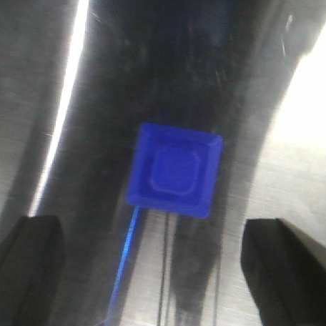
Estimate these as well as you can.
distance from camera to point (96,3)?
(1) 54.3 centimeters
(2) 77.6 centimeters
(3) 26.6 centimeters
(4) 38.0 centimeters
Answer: 3
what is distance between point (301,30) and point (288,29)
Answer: 1.0 centimeters
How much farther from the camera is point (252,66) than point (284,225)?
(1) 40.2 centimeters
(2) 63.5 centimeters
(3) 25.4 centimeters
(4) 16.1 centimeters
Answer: 4
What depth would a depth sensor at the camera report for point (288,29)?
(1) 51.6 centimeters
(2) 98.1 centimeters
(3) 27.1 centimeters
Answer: 3
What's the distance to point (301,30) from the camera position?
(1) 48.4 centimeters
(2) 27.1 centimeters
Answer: 2
